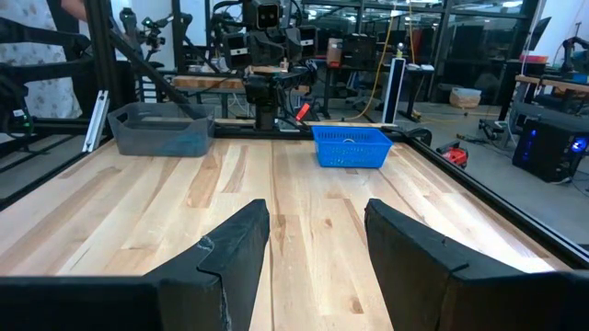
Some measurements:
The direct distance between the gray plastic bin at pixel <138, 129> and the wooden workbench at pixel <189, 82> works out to 1130 millimetres.
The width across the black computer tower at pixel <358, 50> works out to 390 millimetres.
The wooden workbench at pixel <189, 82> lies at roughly 1637 millimetres from the camera.
